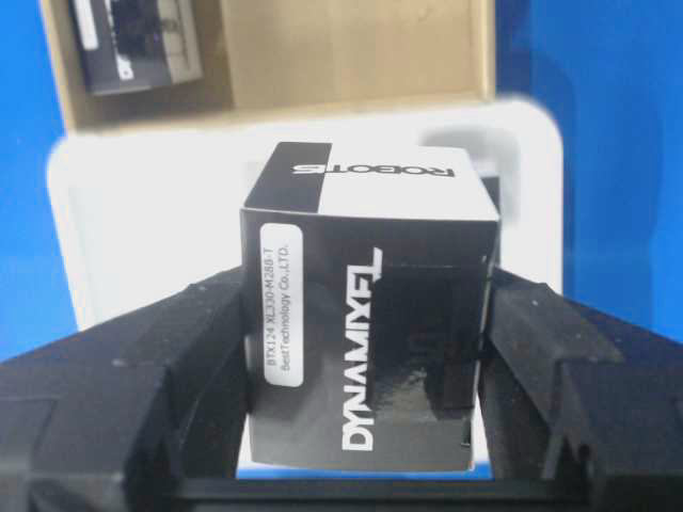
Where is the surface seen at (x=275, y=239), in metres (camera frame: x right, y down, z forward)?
(-0.011, -0.005, 0.126)

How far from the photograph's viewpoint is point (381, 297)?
127mm

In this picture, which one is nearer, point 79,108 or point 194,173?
point 79,108

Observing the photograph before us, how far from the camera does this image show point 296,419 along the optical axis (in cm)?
14.1

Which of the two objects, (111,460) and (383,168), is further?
(383,168)

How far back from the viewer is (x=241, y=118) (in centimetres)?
39.5

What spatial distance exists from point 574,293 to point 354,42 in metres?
0.204

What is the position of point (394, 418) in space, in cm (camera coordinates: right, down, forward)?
(1.1, 3.1, 13.9)

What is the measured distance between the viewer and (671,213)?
41.1 centimetres

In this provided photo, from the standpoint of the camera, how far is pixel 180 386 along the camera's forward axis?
3.95 inches

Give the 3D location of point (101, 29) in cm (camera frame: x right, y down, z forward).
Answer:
(-12.1, -12.2, 35.7)

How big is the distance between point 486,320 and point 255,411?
0.050 metres

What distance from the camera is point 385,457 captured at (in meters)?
0.143

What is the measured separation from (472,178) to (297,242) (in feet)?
0.136

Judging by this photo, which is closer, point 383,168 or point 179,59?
point 383,168

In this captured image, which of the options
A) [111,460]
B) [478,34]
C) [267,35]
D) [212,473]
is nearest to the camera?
[111,460]

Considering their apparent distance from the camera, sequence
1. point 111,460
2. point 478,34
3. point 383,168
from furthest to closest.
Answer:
point 478,34
point 383,168
point 111,460

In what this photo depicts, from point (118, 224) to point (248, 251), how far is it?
13.26 inches

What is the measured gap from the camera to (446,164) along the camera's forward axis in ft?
0.498

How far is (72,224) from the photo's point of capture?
417 mm

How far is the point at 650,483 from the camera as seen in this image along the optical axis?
0.076 metres

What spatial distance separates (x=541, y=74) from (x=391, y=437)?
12.18 inches
